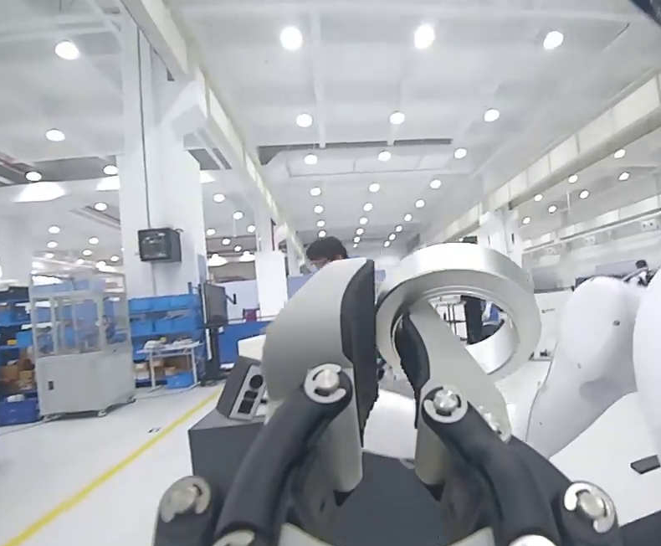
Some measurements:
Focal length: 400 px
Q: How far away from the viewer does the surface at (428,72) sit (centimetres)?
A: 614.7 cm
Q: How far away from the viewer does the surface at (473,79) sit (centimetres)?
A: 626.9 cm
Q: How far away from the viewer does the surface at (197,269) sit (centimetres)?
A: 638.9 cm
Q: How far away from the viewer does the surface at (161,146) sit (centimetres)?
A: 622.7 cm
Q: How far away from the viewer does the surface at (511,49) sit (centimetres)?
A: 560.8 cm
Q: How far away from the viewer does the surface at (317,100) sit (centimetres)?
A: 690.4 cm
